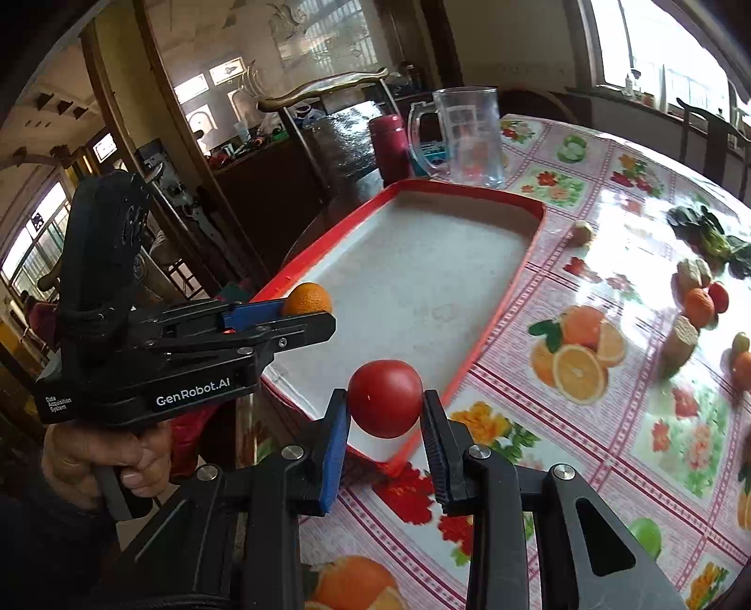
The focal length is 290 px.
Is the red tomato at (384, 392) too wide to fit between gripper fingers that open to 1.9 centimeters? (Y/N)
Y.
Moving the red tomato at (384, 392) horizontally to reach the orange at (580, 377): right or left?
Right.
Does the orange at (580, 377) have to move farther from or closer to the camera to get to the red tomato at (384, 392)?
Closer.
